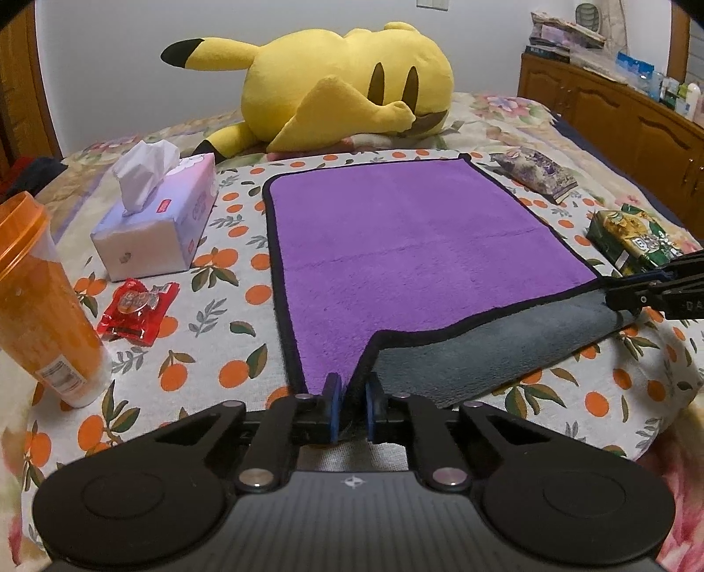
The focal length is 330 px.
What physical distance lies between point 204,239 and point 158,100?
4.786 ft

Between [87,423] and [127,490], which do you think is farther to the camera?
[87,423]

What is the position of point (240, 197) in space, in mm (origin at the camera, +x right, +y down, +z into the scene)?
(-136, -128, 358)

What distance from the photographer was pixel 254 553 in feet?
0.13

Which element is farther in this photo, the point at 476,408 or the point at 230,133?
the point at 230,133

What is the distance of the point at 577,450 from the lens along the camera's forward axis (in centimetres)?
6.0

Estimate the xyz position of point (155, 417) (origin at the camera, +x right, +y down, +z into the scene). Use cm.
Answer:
(-12.3, 7.0, 16.7)

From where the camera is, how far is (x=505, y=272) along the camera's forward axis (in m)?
0.26

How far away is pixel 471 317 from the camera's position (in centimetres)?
21.9

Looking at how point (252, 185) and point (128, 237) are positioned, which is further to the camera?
point (252, 185)

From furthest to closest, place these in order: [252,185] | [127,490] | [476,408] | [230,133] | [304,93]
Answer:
[230,133], [304,93], [252,185], [476,408], [127,490]

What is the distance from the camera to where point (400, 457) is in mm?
159

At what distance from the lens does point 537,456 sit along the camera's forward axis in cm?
6.1

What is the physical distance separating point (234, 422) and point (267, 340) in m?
0.13

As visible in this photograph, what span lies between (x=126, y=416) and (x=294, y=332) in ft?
0.43

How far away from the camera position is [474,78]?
55.29 inches

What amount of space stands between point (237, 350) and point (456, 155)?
17.33 inches

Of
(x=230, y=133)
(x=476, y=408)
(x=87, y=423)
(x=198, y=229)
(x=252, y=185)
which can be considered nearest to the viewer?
(x=476, y=408)

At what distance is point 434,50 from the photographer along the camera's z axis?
1.460ft

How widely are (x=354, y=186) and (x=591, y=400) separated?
32.0 centimetres

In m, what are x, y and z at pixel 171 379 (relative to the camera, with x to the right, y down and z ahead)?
(-0.121, 0.049, 0.188)

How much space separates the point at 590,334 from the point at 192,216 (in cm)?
35.2

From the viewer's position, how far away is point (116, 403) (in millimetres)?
171
